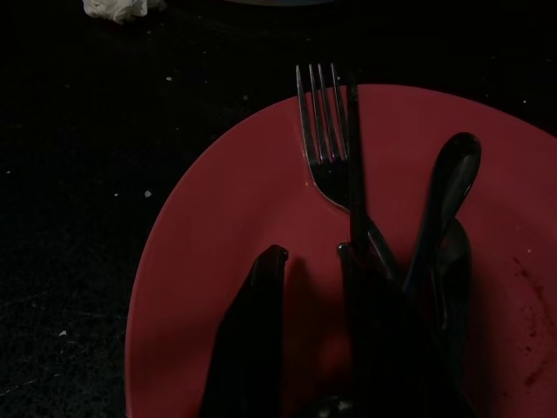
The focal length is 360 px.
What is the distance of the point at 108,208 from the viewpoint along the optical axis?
15.1 centimetres

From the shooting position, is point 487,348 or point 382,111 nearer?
point 487,348

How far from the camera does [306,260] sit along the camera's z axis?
137mm

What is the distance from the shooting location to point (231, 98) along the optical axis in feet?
0.618

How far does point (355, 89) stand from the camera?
0.546ft

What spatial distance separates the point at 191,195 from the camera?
13.0 cm

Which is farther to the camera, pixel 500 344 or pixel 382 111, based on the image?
pixel 382 111

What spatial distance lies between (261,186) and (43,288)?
0.092 meters

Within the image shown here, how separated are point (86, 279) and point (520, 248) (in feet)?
0.565

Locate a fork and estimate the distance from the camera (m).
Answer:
(322,131), 0.159 m

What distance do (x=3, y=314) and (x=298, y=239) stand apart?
0.113m

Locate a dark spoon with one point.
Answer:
(452, 174)

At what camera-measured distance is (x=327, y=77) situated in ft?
0.651

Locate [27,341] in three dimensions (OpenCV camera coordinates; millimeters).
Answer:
(-91, 47, 126)

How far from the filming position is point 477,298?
134 millimetres

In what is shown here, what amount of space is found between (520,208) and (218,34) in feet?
0.612

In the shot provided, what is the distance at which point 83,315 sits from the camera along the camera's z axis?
13.0 cm

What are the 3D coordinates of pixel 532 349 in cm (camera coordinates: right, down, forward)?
(8.9, 5.0, 12.5)
